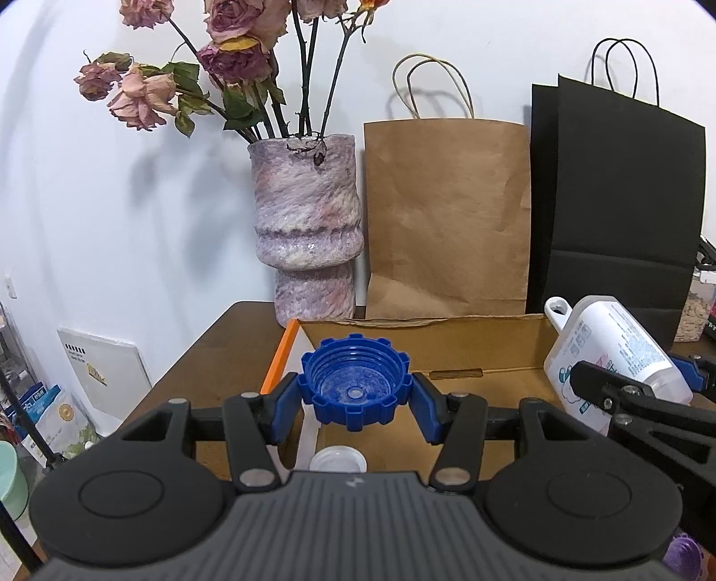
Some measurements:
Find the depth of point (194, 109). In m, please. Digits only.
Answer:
0.284
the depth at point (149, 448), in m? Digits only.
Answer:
0.060
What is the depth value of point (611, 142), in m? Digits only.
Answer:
0.260
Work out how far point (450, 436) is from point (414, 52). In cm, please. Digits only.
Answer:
45.2
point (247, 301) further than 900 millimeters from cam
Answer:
No.
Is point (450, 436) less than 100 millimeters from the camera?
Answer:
Yes.
